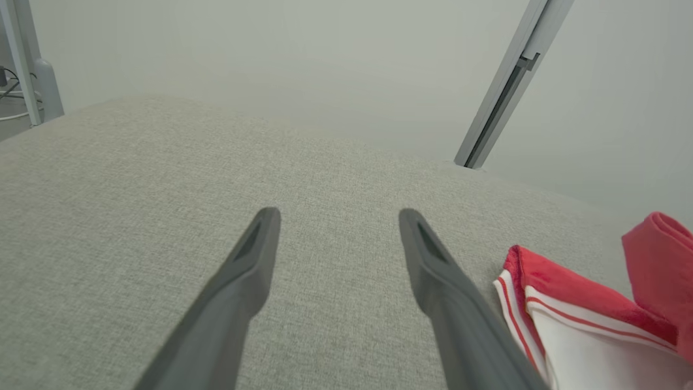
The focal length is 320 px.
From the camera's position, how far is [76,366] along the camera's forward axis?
14.5cm

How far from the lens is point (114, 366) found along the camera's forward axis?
149 mm

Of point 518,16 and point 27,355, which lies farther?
point 518,16

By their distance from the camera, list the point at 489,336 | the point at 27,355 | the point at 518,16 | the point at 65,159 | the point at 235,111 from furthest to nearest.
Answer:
the point at 518,16 > the point at 235,111 > the point at 65,159 > the point at 27,355 > the point at 489,336

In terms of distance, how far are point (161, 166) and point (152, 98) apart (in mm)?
212

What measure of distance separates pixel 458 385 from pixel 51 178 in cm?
32.0

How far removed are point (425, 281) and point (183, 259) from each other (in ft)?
0.586

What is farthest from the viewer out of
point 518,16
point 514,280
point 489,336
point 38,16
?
point 38,16

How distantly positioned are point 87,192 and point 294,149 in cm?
19.5

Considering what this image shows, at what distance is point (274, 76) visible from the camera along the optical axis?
0.689 meters

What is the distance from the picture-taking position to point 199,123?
0.382 meters

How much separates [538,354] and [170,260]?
0.783ft

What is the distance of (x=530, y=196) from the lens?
0.395m

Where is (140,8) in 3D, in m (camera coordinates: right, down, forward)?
(-0.425, -0.385, 0.640)

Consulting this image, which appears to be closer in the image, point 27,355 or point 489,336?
point 489,336

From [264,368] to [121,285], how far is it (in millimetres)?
97

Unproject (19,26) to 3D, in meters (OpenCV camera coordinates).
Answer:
(-0.738, -0.381, 0.680)

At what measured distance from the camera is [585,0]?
55.2 centimetres

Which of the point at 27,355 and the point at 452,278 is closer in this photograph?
the point at 452,278

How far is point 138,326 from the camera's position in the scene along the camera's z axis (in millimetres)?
166

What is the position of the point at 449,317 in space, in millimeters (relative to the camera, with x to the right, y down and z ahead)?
(22, 26, 68)

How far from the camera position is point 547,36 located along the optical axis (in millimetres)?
593

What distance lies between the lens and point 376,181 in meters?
0.338
